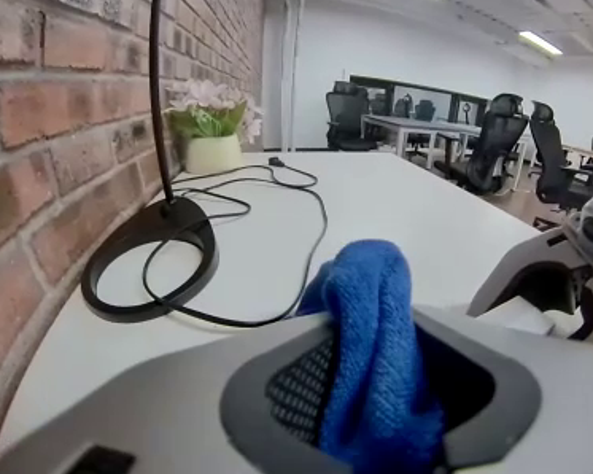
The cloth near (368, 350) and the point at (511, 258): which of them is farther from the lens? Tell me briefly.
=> My answer is the point at (511, 258).
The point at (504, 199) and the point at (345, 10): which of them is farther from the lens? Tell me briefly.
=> My answer is the point at (345, 10).
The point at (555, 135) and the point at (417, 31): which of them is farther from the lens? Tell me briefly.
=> My answer is the point at (417, 31).
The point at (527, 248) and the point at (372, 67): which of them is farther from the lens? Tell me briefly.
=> My answer is the point at (372, 67).
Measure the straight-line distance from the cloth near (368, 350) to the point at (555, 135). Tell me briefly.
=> That's roughly 237 centimetres.
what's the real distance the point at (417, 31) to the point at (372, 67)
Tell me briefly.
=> My estimate is 104 centimetres.
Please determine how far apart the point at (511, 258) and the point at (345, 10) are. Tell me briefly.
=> Looks like 412 centimetres.
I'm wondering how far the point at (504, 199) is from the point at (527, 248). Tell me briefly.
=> approx 296 centimetres
